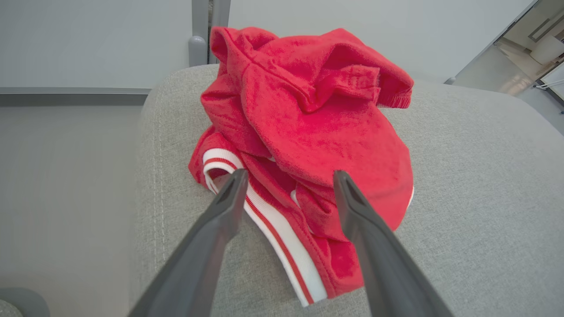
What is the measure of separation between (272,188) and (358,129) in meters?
0.075

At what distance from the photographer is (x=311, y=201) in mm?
138

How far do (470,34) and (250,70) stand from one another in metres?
0.969

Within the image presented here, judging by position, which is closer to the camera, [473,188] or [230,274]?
[230,274]

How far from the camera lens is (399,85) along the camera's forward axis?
0.173 m

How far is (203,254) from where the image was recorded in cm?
6.9

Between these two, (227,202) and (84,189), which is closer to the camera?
(227,202)

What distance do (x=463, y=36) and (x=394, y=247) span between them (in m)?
0.992

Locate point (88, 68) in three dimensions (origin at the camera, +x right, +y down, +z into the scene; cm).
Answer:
(-44.9, -20.8, 48.8)

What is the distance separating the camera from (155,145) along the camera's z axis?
0.229m

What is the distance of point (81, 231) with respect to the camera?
42.1 cm

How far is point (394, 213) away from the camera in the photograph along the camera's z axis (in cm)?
15.2

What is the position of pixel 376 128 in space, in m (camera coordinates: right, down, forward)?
(0.070, -0.021, 0.159)

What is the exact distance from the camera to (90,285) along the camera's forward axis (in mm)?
383

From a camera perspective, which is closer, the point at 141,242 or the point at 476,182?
the point at 141,242

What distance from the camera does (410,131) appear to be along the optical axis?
0.312 metres

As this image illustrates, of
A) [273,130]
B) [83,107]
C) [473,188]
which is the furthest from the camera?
[83,107]

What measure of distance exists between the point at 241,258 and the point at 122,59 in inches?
22.27

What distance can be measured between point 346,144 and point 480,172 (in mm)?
291

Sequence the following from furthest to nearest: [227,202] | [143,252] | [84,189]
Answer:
[84,189]
[143,252]
[227,202]

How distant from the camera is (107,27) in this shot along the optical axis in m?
0.433

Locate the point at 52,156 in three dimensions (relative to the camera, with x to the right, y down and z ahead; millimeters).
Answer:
(-524, -3, 475)

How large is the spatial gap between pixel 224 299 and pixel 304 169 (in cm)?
11.3
